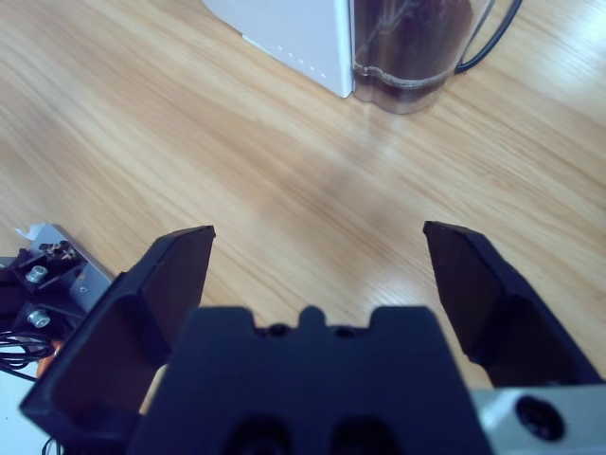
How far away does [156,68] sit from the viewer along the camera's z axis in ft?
0.936

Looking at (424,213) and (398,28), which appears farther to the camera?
(424,213)

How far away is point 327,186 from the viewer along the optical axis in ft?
0.825

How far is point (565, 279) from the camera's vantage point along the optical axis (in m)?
0.218

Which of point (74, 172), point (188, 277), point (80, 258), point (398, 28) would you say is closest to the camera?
point (188, 277)

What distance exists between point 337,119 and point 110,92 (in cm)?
24.3

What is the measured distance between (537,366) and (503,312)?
0.014 metres

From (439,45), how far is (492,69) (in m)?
0.108

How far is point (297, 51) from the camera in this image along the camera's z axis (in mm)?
229

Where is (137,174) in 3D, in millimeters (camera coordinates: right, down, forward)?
(-174, -66, 282)

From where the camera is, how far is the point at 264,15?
0.213 m

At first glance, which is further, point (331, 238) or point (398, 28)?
point (331, 238)

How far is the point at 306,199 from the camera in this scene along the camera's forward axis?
25.4 centimetres

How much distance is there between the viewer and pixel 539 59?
22.8cm

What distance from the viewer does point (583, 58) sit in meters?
0.222

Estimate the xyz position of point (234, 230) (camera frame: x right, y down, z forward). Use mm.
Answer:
(-71, -9, 263)

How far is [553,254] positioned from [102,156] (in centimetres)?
42.5

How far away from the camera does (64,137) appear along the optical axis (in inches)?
11.77

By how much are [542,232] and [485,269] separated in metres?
0.195

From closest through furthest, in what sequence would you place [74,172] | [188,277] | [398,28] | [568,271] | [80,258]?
1. [188,277]
2. [398,28]
3. [568,271]
4. [80,258]
5. [74,172]

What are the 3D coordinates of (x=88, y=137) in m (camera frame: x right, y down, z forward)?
(-0.235, -0.109, 0.294)

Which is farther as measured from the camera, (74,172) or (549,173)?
(74,172)

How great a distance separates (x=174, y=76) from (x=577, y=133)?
366 millimetres
